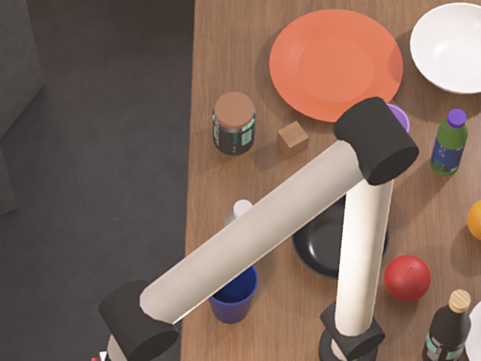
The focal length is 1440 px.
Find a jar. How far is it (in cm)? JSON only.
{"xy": [234, 123], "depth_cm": 241.6}
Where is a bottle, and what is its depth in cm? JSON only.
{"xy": [449, 144], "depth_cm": 239.3}
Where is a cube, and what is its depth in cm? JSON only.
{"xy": [292, 139], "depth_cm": 247.8}
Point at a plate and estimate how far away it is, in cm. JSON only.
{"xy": [334, 62], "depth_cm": 259.4}
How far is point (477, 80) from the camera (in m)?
2.58
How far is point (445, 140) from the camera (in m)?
2.39
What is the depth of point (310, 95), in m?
2.56
